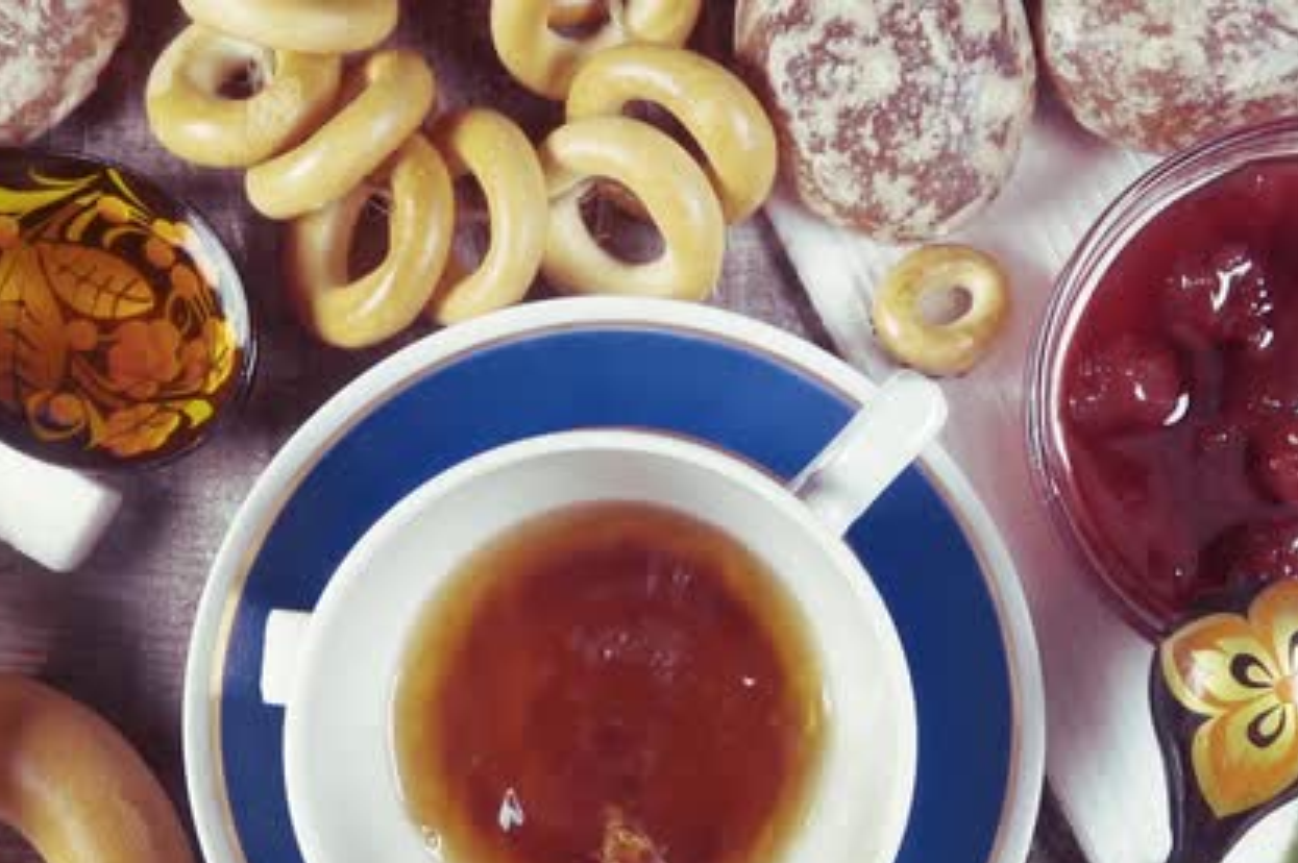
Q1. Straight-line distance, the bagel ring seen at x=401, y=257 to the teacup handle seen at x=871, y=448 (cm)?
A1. About 9.2 cm apart.

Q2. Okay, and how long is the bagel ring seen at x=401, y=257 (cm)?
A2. That's around 3.6 cm.

